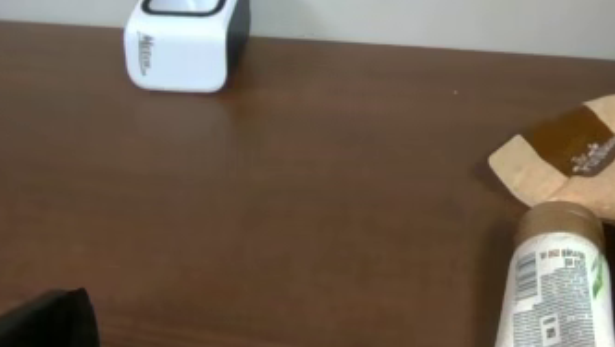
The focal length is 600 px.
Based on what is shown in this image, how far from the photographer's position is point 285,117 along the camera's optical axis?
503 millimetres

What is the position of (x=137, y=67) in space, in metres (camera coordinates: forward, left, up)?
(0.537, 0.146, 0.094)

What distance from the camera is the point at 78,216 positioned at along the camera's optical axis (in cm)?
40.8

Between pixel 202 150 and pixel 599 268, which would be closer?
pixel 599 268

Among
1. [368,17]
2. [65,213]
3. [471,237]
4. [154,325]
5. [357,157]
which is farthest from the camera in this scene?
[368,17]

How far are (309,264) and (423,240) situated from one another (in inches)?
2.82

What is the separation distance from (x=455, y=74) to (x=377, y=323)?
308 mm

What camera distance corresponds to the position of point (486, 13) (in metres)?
0.576

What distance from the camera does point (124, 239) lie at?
387mm

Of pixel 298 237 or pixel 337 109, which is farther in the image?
pixel 337 109

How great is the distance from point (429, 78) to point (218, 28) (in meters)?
0.197

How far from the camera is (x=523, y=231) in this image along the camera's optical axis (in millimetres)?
322

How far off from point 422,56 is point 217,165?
0.843ft

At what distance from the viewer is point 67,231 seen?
1.301ft

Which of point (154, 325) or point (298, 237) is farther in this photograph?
point (298, 237)

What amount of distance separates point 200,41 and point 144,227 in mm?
189

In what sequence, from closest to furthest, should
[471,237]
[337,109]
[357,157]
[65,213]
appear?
1. [471,237]
2. [65,213]
3. [357,157]
4. [337,109]

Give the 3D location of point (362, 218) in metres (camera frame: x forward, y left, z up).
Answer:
(0.389, -0.037, -0.028)

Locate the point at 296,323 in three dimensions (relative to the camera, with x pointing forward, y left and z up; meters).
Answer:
(0.324, 0.004, -0.077)

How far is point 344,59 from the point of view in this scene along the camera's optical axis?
0.590m

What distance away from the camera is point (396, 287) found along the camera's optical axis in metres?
0.340

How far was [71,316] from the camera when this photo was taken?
10.0 centimetres

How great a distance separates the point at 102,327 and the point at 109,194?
0.117 meters
